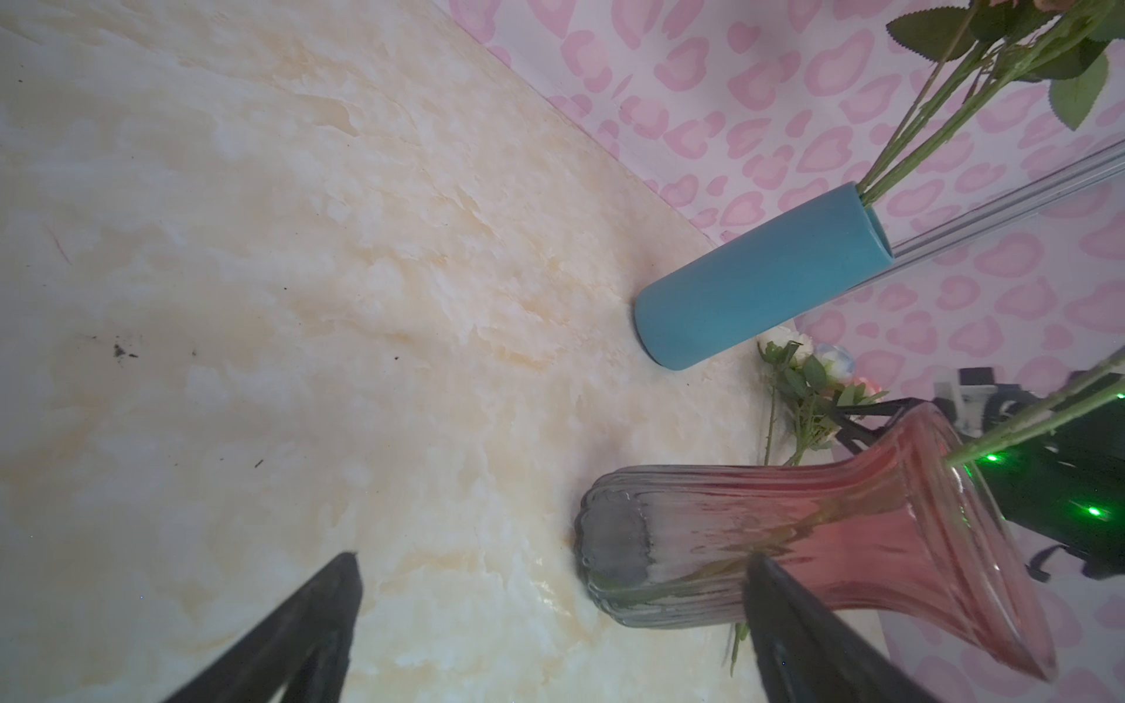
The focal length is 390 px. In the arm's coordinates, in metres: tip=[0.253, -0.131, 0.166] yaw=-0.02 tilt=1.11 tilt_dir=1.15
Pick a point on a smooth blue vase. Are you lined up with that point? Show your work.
Smooth blue vase: at (818, 250)
Where the gripper would land if lowered vertically: (350, 583)
Error right in the image ≈ 0.253 m
Error up in the image ≈ 0.215 m
Image right, in the arm's axes = (cos(yaw), sin(yaw)) = (cos(-0.02), sin(-0.02)) = (1.000, -0.020)
Image up, in the arm's axes = (-sin(yaw), cos(yaw)) = (0.020, 1.000)
Move = error right × image right + error up × image up = 0.253 × (1.000, -0.020) + 0.215 × (0.020, 1.000) = (0.257, 0.210) m
New position = tip + move = (0.253, -0.131) + (0.257, 0.210) = (0.510, 0.079) m
Length of the move = √(0.257² + 0.210²) = 0.332 m
Lined up (within 0.02 m)? 0.332 ≥ 0.02, so no
